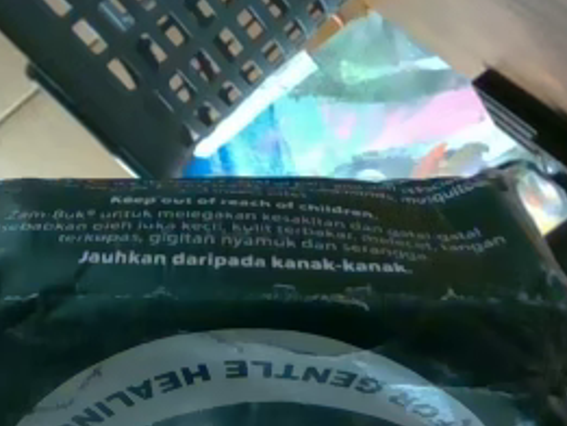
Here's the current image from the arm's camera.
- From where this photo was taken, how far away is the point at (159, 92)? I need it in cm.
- It's roughly 50.4 cm from the lens.
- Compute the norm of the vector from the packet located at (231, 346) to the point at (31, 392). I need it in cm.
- My estimate is 1.9 cm.
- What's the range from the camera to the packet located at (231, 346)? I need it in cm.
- It's roughly 6.6 cm from the lens.
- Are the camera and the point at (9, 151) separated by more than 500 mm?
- Yes
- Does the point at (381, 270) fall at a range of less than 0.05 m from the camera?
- No
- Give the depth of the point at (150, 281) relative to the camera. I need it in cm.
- 6.6 cm, roughly.
